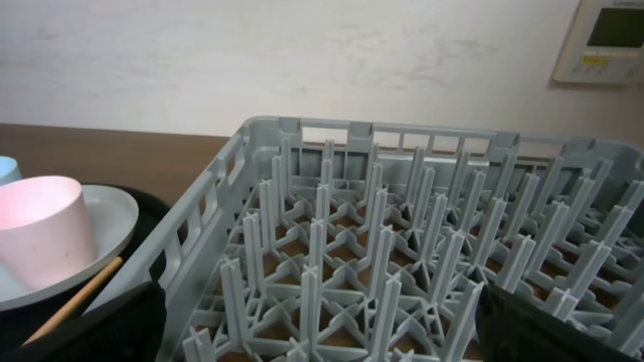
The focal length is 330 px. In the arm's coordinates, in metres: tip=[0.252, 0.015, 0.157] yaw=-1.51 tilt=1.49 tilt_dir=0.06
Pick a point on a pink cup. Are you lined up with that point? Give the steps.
Pink cup: pixel (40, 226)
Going straight down, the gripper lands: below the picture
Error right in the picture ≈ -0.223 m
Error up in the picture ≈ 0.143 m
Picture right, in the arm's axes = (cos(yaw), sin(yaw)) = (cos(-1.51), sin(-1.51)) = (0.061, -0.998)
Picture up, in the arm's axes = (-sin(yaw), cos(yaw)) = (0.998, 0.061)
Move = error right · picture right + error up · picture up = -0.223 · (0.061, -0.998) + 0.143 · (0.998, 0.061) = (0.129, 0.231) m
Target = tip + move = (0.252, 0.015) + (0.129, 0.231) = (0.381, 0.246) m
Length of the move = √(0.129² + 0.231²) = 0.265 m
Lined up (within 0.02 m)? 0.265 ≥ 0.02, so no
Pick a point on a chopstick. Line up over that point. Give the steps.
Chopstick: pixel (76, 296)
Going straight down, the gripper lands: below the picture
Error right in the picture ≈ -0.207 m
Error up in the picture ≈ 0.130 m
Picture right, in the arm's axes = (cos(yaw), sin(yaw)) = (cos(-1.51), sin(-1.51)) = (0.061, -0.998)
Picture up, in the arm's axes = (-sin(yaw), cos(yaw)) = (0.998, 0.061)
Move = error right · picture right + error up · picture up = -0.207 · (0.061, -0.998) + 0.130 · (0.998, 0.061) = (0.117, 0.215) m
Target = tip + move = (0.252, 0.015) + (0.117, 0.215) = (0.369, 0.230) m
Length of the move = √(0.117² + 0.215²) = 0.245 m
Lined up to begin with (within 0.02 m)? 0.245 ≥ 0.02, so no
